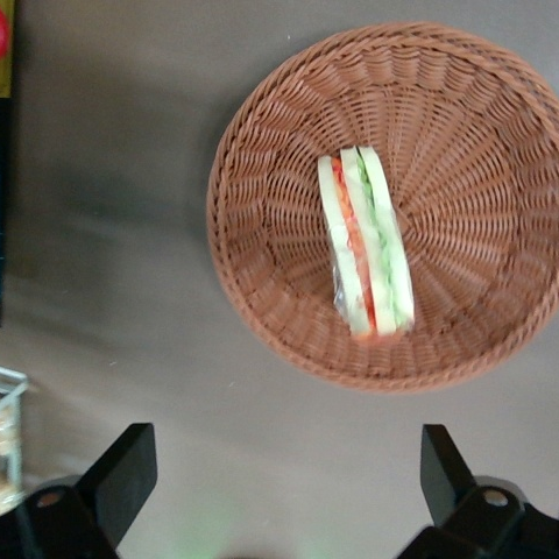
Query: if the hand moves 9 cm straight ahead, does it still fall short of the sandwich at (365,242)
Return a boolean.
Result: true
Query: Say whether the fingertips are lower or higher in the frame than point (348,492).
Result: higher
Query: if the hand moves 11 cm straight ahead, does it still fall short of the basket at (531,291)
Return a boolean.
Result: true
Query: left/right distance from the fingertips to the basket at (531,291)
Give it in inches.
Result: 7.2 right
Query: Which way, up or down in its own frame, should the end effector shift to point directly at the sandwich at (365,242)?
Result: up
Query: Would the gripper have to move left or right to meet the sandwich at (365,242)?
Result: right
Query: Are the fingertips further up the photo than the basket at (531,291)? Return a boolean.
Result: false
